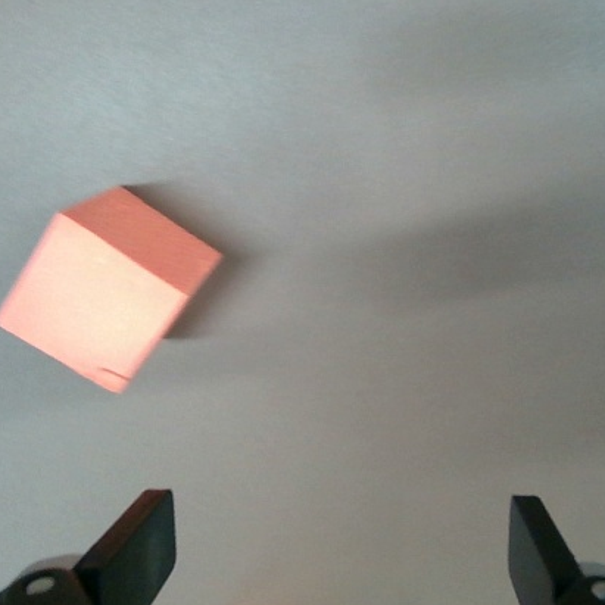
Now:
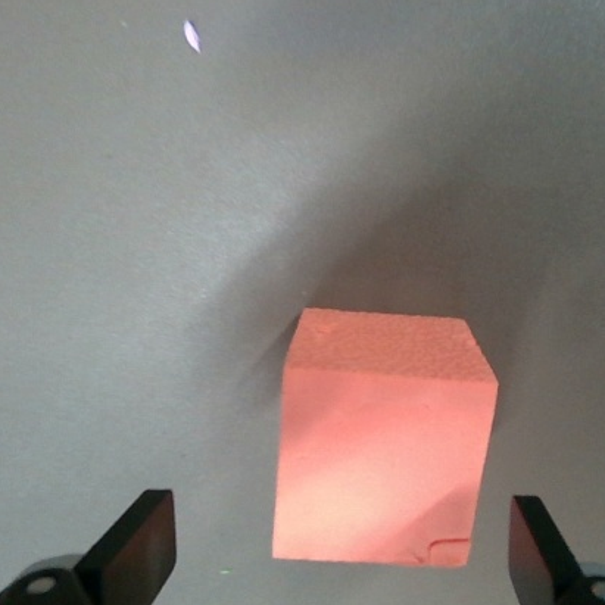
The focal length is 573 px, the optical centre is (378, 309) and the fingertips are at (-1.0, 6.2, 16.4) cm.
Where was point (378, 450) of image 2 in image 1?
[93, 294]
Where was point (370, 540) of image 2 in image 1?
[61, 345]
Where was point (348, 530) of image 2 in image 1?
[50, 332]
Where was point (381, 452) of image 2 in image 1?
[95, 296]
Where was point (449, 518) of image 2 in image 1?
[118, 359]
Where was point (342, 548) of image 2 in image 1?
[42, 340]
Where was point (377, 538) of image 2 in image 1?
[66, 346]
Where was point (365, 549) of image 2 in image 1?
[56, 349]
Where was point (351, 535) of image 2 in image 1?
[51, 335]
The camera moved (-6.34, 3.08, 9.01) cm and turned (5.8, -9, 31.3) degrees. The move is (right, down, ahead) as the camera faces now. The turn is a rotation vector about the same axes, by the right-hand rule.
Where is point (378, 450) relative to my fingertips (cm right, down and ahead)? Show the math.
Same point in image 1: (93, 294)
Lens distortion: small
With the camera's turn undone = (93, 294) rotated by (-5.8, 9, -31.3) degrees = (237, 469)
Shift in x = 237 − 378 = -141 px
Pixels from centre = 237 − 378 = -141 px
Depth = (focal length × move right − pixels from centre × move ahead) ÷ shift = (573 × (-6.34) − (-141) × 9.01) ÷ (-141) = (-3632.82 − (-1270.41)) ÷ (-141) = -2362.41 ÷ (-141) = 16.8 cm
Right of the camera = (x − centre x) × depth ÷ focal length = (378 − 378) × 16.8 ÷ 573 = 0.0 cm
Down from the camera = (y − centre y) × depth ÷ focal length = (450 − 309) × 16.8 ÷ 573 = 4.1 cm
From the fingertips = (right, down, depth) − fingertips = (0.0, 4.1, 16.8) − (-1.0, 6.2, 16.4) = (1.0, -2.1, 0.4) cm
Would the fingertips close on that exact spot? no
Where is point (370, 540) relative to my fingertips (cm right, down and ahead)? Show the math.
Same point in image 1: (61, 345)
Lens distortion: small
With the camera's turn undone = (61, 345) rotated by (-5.8, 9, -31.3) degrees = (236, 528)
Shift in x = 236 − 370 = -134 px
Pixels from centre = 236 − 378 = -142 px
Depth = (focal length × move right − pixels from centre × move ahead) ÷ shift = (573 × (-6.34) − (-142) × 9.01) ÷ (-134) = (-3632.82 − (-1279.42)) ÷ (-134) = -2353.4 ÷ (-134) = 17.6 cm
Right of the camera = (x − centre x) × depth ÷ focal length = (370 − 378) × 17.6 ÷ 573 = -0.2 cm
Down from the camera = (y − centre y) × depth ÷ focal length = (540 − 309) × 17.6 ÷ 573 = 7.1 cm
From the fingertips = (right, down, depth) − fingertips = (-0.2, 7.1, 17.6) − (-1.0, 6.2, 16.4) = (0.8, 0.9, 1.2) cm
Would the fingertips close on that exact spot? maybe
